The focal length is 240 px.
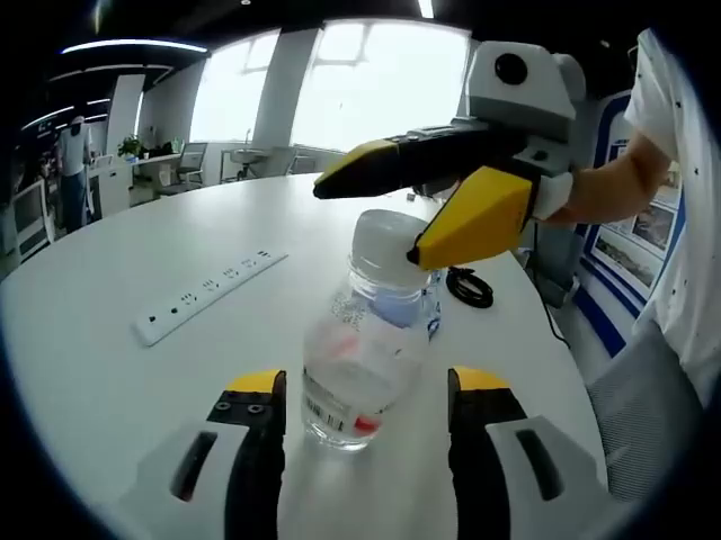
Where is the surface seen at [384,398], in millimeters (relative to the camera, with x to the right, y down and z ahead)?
(8, 60, 95)

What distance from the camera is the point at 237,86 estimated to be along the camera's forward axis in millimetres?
2331

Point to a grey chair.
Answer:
(648, 383)

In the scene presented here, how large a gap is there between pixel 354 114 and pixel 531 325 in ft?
8.461

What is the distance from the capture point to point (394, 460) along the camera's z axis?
0.471 ft

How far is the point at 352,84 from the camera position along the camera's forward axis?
2.040 meters

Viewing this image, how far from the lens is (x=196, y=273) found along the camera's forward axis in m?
0.293

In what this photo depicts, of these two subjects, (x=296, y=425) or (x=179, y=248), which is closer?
(x=296, y=425)

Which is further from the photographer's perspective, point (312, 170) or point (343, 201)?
point (312, 170)

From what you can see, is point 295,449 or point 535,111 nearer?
point 535,111

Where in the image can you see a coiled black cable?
(470,287)

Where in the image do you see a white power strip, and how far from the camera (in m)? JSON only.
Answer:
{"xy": [208, 295], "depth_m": 0.264}

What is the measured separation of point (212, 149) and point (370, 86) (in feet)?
8.400

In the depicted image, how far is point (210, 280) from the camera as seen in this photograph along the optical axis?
289 mm

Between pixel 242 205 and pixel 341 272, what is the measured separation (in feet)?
1.428

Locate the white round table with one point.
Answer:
(135, 383)

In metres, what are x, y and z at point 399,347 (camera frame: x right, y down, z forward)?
(0.013, 0.032, 0.090)

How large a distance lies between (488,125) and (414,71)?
101.16 inches

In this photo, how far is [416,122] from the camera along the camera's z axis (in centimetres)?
203.7

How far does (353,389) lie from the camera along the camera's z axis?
92 millimetres

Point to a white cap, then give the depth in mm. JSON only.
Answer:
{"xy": [389, 240], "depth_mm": 73}

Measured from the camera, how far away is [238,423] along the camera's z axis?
61 millimetres

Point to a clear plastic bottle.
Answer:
(363, 358)
